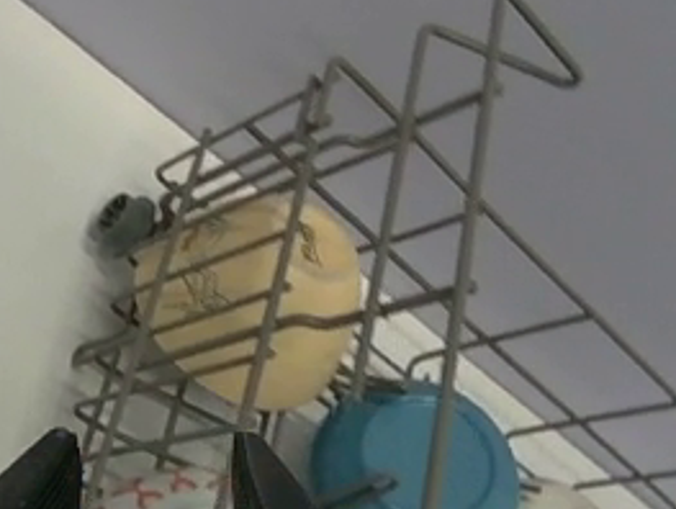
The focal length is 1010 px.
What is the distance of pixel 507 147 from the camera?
1.889 ft

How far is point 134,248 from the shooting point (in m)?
0.49

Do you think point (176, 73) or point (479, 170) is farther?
point (176, 73)

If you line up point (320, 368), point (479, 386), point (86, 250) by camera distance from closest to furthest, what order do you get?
point (320, 368), point (86, 250), point (479, 386)

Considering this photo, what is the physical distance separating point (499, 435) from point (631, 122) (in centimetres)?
17.6

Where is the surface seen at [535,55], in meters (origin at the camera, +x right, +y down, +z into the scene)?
(0.094, -0.095, 0.513)

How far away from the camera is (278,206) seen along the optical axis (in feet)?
1.49

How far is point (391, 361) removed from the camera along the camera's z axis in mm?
662

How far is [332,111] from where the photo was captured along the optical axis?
56.5cm

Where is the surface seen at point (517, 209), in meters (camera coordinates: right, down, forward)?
(0.104, -0.025, 0.619)

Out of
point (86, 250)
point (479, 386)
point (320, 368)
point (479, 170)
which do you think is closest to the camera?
point (479, 170)

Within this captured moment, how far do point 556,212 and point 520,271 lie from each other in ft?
0.20

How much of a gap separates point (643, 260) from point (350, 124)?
8.09 inches

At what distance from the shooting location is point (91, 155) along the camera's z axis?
1.792ft

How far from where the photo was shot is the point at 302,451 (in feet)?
1.91

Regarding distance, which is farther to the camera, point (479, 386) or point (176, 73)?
point (479, 386)

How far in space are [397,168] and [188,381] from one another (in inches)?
7.47

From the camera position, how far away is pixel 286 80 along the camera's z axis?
55.6 centimetres

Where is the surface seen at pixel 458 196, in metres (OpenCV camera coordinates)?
(0.069, -0.033, 0.610)

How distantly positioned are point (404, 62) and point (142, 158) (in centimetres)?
15.6

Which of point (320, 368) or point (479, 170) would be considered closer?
point (479, 170)

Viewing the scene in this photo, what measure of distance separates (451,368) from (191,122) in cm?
32.9

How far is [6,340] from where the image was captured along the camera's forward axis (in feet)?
1.54
